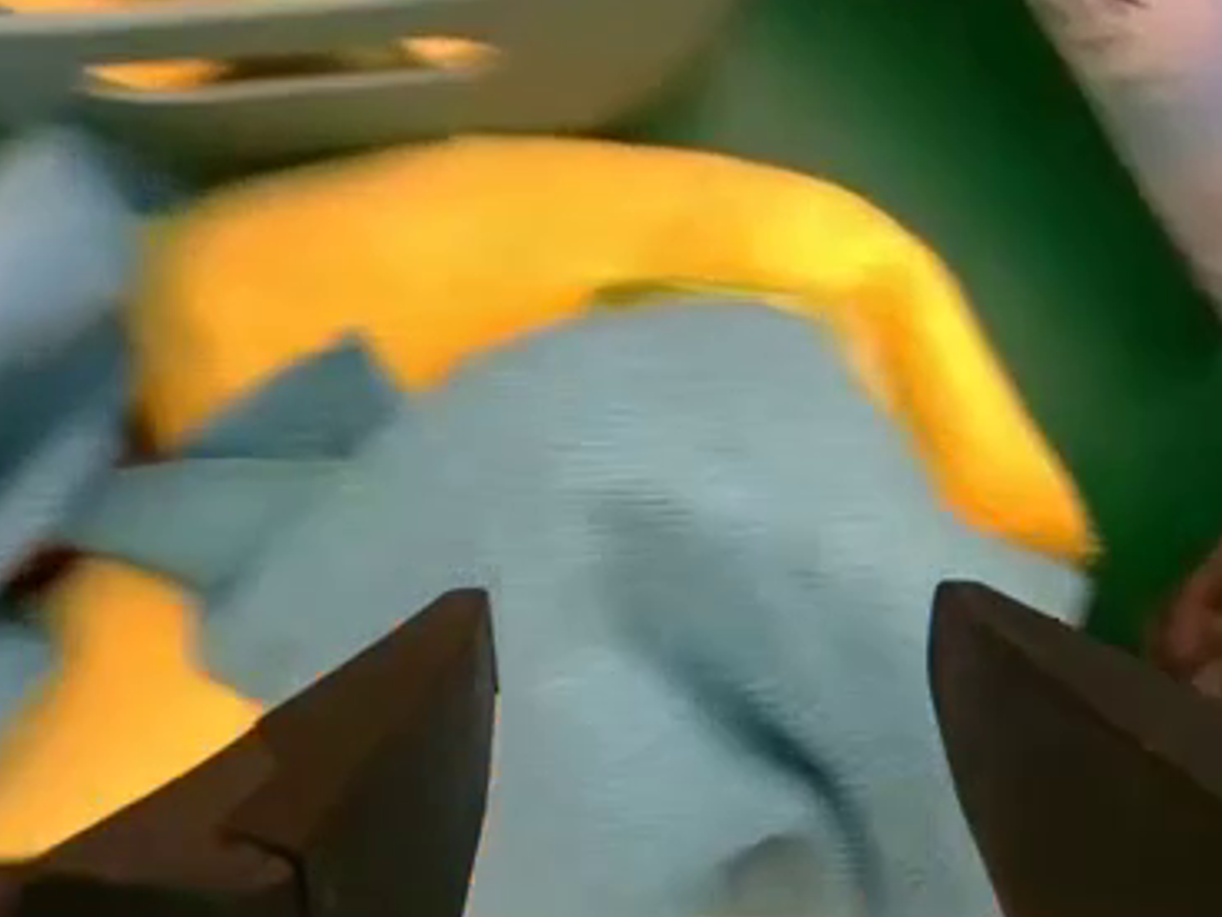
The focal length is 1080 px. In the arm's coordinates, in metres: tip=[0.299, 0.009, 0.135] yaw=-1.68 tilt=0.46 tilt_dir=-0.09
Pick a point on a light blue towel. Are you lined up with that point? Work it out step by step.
Light blue towel: at (642, 543)
Going straight down, the gripper lands at: (683, 636)
Error right in the picture ≈ -0.005 m
Error up in the picture ≈ 0.012 m
Picture right, in the arm's axes = (cos(yaw), sin(yaw)) = (cos(-1.68), sin(-1.68)) = (-0.109, -0.994)
Picture up, in the arm's axes = (-sin(yaw), cos(yaw)) = (0.994, -0.109)
Move = error right * picture right + error up * picture up = -0.005 * (-0.109, -0.994) + 0.012 * (0.994, -0.109) = (0.012, 0.004) m
New position = tip + move = (0.299, 0.009) + (0.012, 0.004) = (0.311, 0.013) m
Length of the move = sqrt(0.012^2 + 0.004^2) = 0.013 m
Lined up (within 0.02 m)? 0.013 < 0.02, so yes
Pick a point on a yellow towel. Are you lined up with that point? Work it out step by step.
Yellow towel: at (546, 257)
Going straight down, the gripper lands at: (683, 636)
Error right in the picture ≈ -0.023 m
Error up in the picture ≈ 0.071 m
Picture right, in the arm's axes = (cos(yaw), sin(yaw)) = (cos(-1.68), sin(-1.68)) = (-0.109, -0.994)
Picture up, in the arm's axes = (-sin(yaw), cos(yaw)) = (0.994, -0.109)
Move = error right * picture right + error up * picture up = -0.023 * (-0.109, -0.994) + 0.071 * (0.994, -0.109) = (0.073, 0.015) m
New position = tip + move = (0.299, 0.009) + (0.073, 0.015) = (0.372, 0.024) m
Length of the move = sqrt(0.073^2 + 0.015^2) = 0.075 m
Lined up (within 0.02 m)? 0.075 >= 0.02, so no
